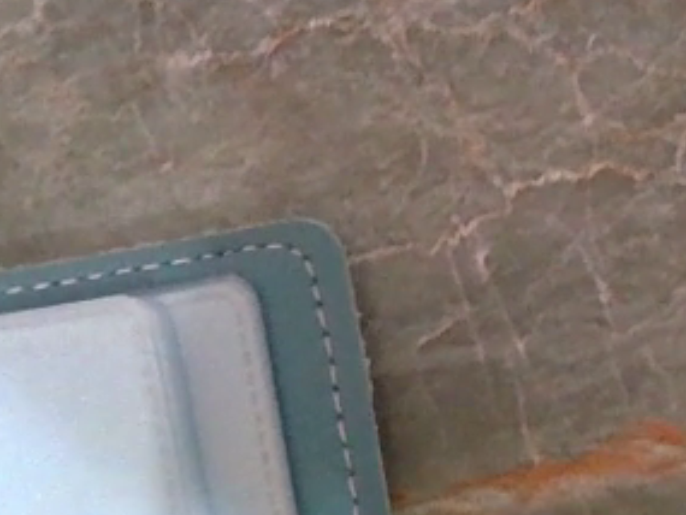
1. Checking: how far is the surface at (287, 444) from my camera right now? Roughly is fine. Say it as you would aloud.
Ten centimetres
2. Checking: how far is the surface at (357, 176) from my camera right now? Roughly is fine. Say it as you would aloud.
Eleven centimetres
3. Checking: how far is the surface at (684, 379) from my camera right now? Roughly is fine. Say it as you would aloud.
Ten centimetres
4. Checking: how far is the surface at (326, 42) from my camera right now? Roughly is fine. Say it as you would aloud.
Eleven centimetres
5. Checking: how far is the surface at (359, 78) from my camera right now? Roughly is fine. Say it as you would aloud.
Eleven centimetres
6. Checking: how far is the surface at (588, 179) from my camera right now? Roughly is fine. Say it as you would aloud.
Ten centimetres
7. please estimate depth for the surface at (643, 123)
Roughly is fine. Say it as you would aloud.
Ten centimetres
